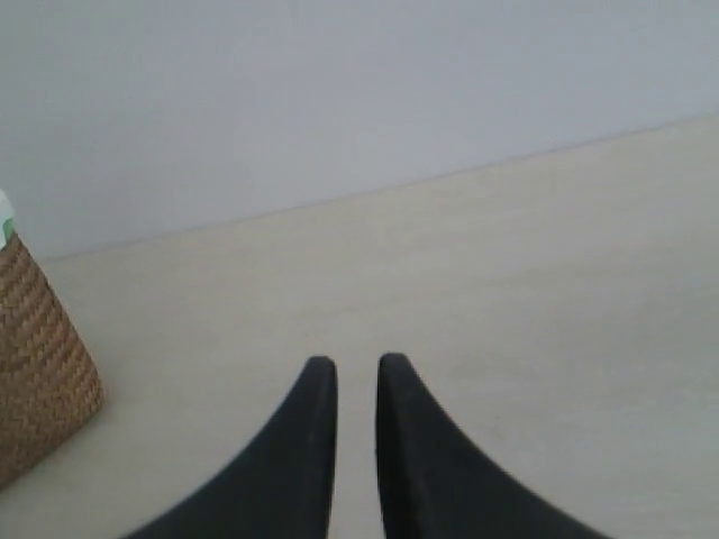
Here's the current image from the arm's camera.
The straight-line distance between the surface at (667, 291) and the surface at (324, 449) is 0.393m.
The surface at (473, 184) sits 0.632m from the camera.
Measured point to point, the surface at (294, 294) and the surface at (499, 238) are 0.202m apart.
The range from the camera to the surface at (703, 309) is 0.381m.
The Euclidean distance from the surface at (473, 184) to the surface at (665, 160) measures 0.191m.
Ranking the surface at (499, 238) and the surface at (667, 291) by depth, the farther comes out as the surface at (499, 238).
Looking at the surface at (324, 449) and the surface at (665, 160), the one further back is the surface at (665, 160).
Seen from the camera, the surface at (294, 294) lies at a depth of 0.535m.
